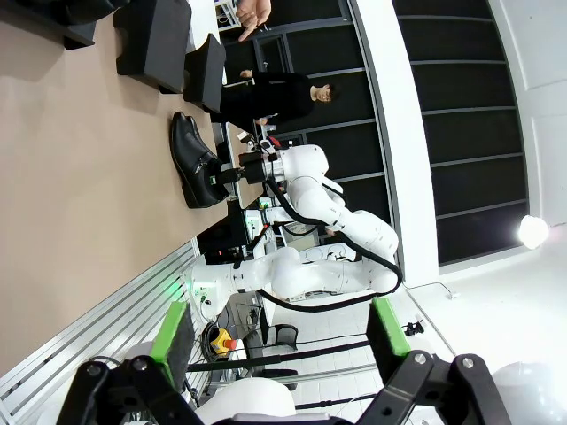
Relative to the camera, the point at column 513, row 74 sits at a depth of 3.57 m.
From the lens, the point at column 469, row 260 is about 4.19 m away.
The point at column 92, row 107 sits 0.45 m from the camera.
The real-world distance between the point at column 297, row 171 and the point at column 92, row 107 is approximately 0.54 m.
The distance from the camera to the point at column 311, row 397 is 2.56 m.
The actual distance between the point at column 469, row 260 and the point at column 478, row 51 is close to 3.17 m.
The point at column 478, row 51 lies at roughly 3.73 m from the camera.
